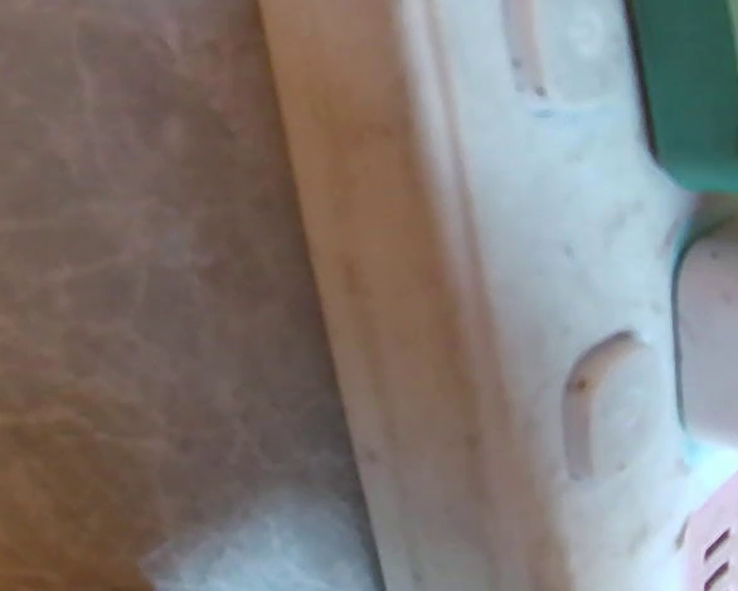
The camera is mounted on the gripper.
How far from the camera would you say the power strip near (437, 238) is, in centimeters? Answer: 7.7 centimeters
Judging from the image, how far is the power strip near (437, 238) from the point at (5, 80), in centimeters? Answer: 4.5 centimeters
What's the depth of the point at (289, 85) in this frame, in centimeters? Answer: 8.7 centimeters
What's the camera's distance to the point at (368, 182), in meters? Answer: 0.081 meters
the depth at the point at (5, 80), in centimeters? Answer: 7.7 centimeters
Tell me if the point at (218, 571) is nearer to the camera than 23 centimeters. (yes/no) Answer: Yes
